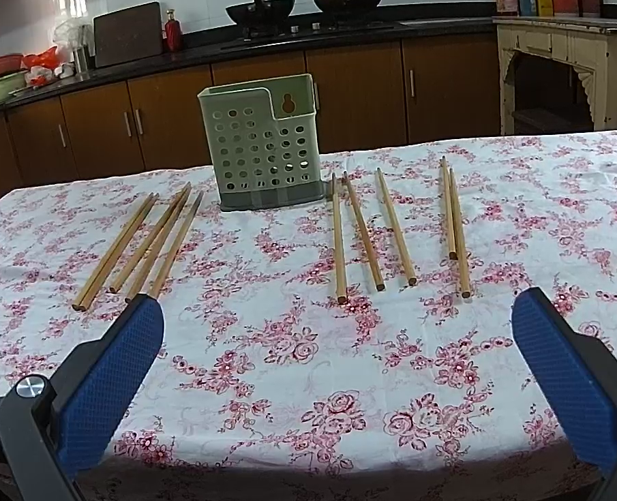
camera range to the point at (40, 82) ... 6 feet
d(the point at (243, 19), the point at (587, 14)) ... 5 feet
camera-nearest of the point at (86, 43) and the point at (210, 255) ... the point at (210, 255)
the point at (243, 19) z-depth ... 5 feet
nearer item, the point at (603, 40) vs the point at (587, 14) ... the point at (603, 40)
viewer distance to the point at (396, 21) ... 6 feet
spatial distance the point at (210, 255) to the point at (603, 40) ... 3 feet
